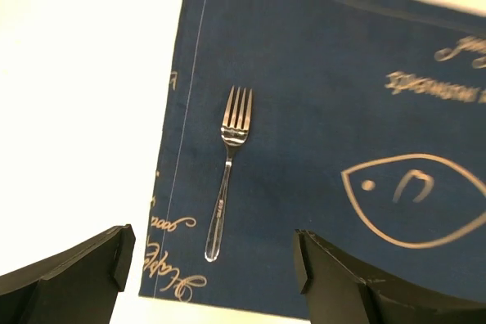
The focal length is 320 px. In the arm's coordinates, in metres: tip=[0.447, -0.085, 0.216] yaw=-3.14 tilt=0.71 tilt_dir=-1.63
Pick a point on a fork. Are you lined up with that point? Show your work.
Fork: at (222, 196)
Spot straight below the gripper: (210, 182)
Gap right in the picture ≈ 0.014 m
Gap up in the picture ≈ -0.016 m
Picture right, in the arm's axes = (cos(yaw), sin(yaw)) = (cos(-3.14), sin(-3.14)) = (-1.000, -0.002)
Picture up, in the arm's axes = (-sin(yaw), cos(yaw)) = (0.002, -1.000)
Move = gap right * picture right + gap up * picture up = 0.014 * (-1.000, -0.002) + (-0.016) * (0.002, -1.000) = (-0.014, 0.016) m
Goal = tip + move = (0.447, -0.085) + (-0.014, 0.016) = (0.433, -0.069) m
Distance to move = sqrt((-0.014)^2 + 0.016^2) = 0.021 m
Lined up (within 0.02 m)? 0.021 >= 0.02, so no
